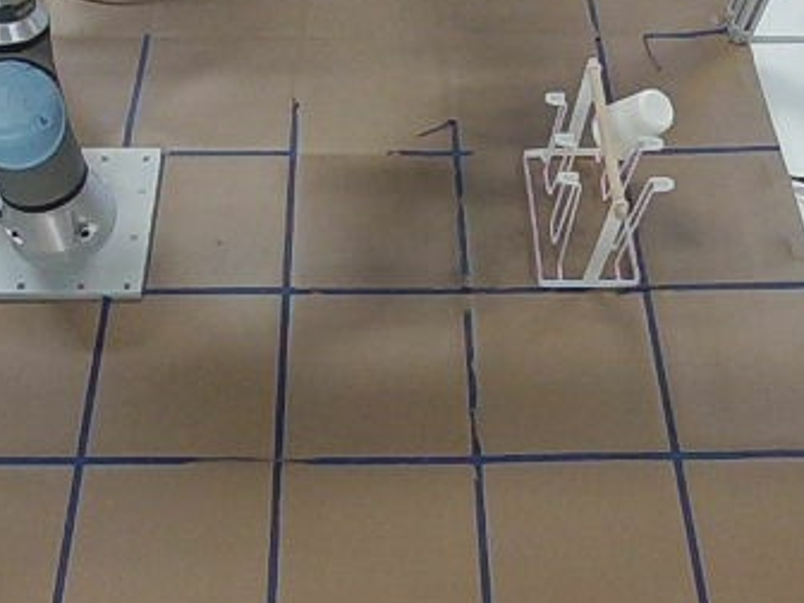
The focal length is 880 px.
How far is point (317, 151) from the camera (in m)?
1.302
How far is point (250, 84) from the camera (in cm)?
136.8
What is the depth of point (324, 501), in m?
1.035
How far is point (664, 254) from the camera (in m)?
1.203
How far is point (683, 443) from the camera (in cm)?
106.8
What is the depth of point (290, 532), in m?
1.017
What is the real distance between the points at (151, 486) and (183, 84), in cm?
64.9
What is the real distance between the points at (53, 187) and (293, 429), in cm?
42.2
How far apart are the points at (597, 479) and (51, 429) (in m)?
0.664
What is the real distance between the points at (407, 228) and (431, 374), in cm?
22.7
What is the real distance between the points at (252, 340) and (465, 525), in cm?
36.1
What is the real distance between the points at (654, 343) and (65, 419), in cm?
74.9
